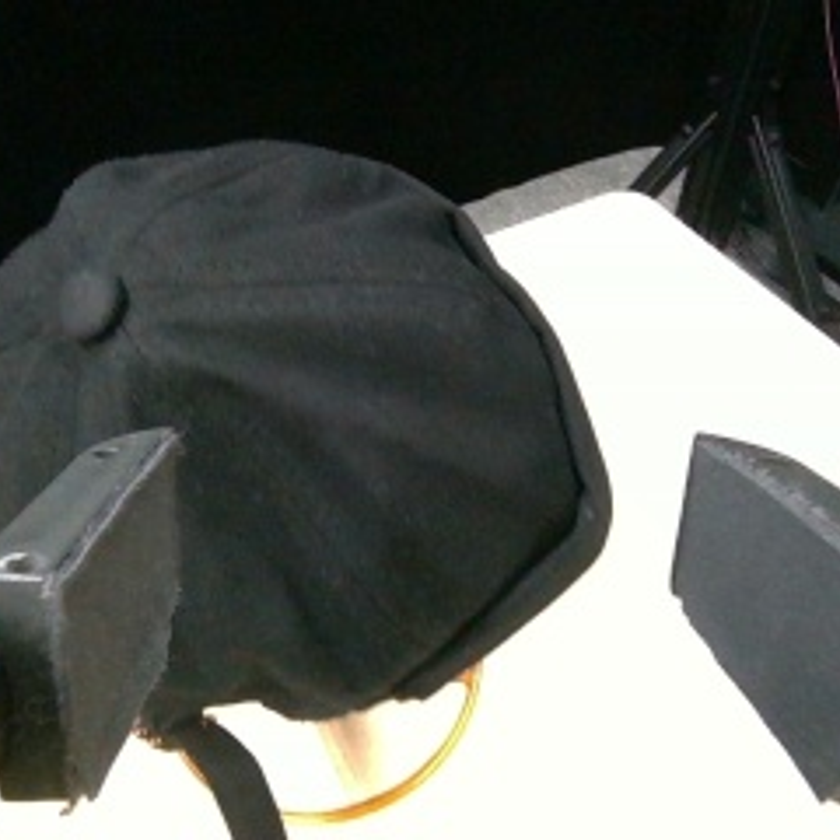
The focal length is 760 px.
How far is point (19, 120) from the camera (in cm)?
93.1
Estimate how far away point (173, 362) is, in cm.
16.2
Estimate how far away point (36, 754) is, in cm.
7.0
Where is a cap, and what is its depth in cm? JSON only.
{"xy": [313, 390], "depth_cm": 16.7}
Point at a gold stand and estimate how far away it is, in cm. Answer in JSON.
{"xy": [400, 789], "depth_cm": 32.9}
